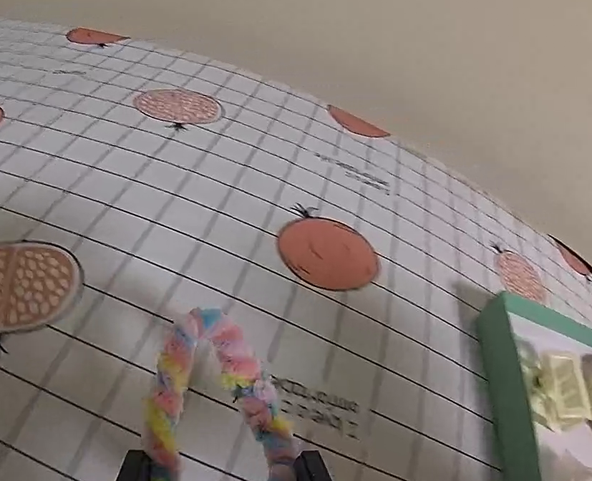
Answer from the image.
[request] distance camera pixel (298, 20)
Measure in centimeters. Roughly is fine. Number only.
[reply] 42
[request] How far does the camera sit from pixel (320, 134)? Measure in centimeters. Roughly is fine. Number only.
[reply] 39
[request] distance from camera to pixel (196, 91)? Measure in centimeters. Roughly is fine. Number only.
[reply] 38
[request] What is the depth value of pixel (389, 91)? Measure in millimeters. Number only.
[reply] 436
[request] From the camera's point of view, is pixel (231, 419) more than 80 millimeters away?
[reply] Yes.
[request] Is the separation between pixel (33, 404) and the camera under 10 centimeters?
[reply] No.
